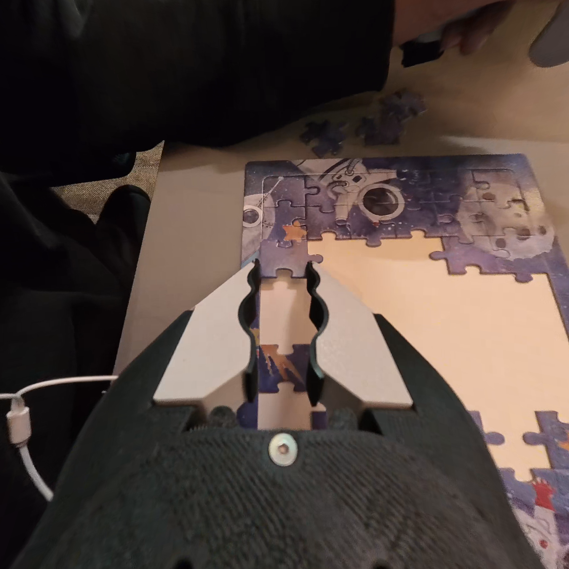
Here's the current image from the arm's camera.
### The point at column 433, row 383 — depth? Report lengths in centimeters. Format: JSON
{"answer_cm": 6.8}

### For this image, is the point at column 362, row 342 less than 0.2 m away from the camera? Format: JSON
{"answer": true}

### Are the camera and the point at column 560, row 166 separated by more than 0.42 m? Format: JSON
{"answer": false}

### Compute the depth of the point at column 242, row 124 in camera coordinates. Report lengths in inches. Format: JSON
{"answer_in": 7.3}

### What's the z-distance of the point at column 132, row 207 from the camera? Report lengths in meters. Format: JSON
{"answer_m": 0.259}

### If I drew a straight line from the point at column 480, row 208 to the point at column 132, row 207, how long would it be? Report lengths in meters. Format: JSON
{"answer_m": 0.320}

